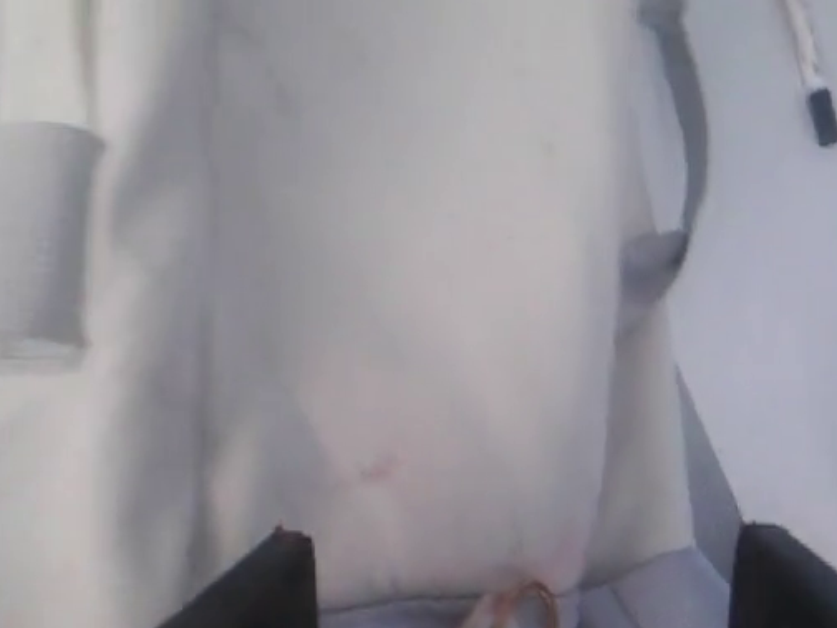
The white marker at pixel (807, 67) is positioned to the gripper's right.
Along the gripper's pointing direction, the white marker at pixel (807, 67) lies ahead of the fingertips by 40.5 cm.
